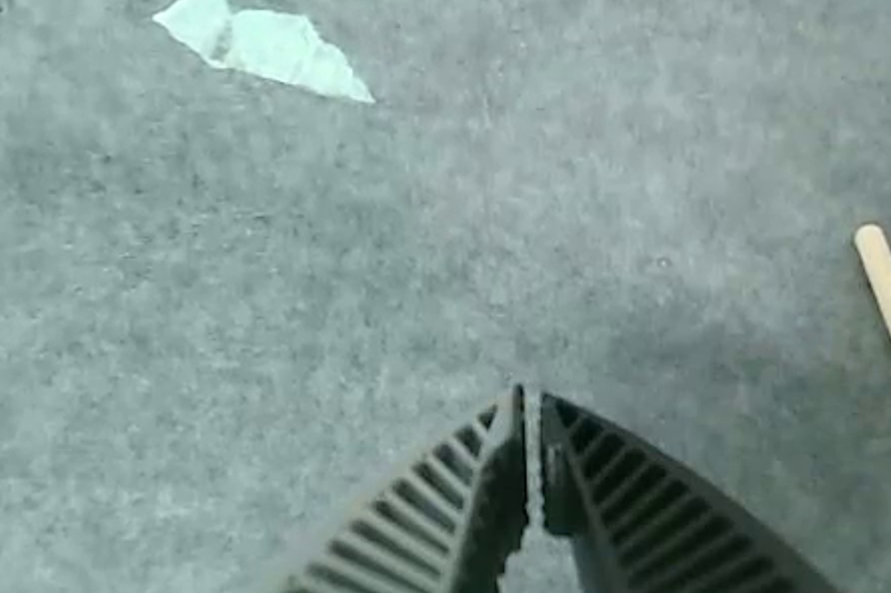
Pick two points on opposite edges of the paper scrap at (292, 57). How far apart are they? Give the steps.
True size: about 3.9 cm
Edges: (175, 2), (371, 95)
Apparent size = sqrt((371 - 175)^2 + (95 - 2)^2) = 217 px
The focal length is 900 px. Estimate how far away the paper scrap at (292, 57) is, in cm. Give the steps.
Depth = focal length * true size / apparent size = 900 * 3.9 / 217 = 16.2 cm
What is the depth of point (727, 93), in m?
0.166
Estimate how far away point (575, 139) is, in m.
0.164
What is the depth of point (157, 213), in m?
0.159
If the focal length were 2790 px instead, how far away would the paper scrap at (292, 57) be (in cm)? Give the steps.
Depth = focal length * true size / apparent size = 2790 * 3.9 / 217 = 50.1 cm
